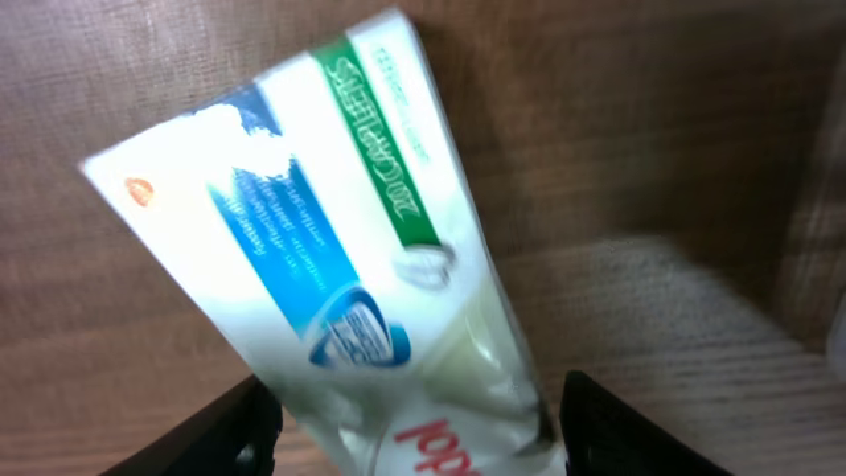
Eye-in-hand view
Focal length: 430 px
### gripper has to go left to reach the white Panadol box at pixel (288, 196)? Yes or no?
yes

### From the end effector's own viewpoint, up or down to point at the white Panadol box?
Up, in the camera frame.

